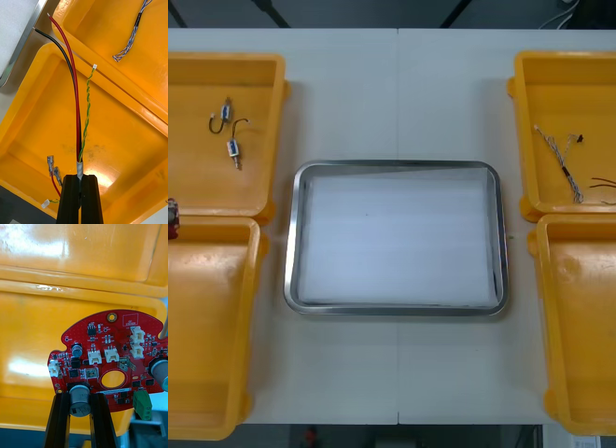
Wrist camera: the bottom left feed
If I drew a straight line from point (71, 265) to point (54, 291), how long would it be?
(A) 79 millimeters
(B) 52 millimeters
(A) 79 millimeters
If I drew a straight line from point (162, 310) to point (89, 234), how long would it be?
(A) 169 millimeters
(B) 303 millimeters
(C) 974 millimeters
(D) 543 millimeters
(A) 169 millimeters
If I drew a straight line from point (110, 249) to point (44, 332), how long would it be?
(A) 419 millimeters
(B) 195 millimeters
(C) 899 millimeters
(B) 195 millimeters
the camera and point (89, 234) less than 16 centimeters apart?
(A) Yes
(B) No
(B) No
